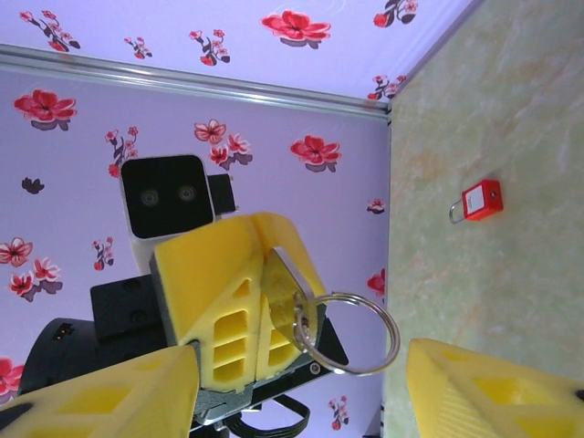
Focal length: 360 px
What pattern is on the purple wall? The wall has a pattern of red and pink flowers.
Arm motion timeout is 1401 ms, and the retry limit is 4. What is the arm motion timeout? The arm motion timeout is 1401 ms.
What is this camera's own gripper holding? It doesn't appear to be holding anything.
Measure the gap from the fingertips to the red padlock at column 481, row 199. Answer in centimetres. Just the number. 40.3
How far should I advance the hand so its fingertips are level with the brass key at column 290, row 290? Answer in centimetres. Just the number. 1.2
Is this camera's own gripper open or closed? It is open.
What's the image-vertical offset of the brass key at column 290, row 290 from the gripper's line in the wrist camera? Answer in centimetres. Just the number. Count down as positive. -1.3
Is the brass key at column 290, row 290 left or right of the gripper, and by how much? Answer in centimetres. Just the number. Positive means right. -0.3
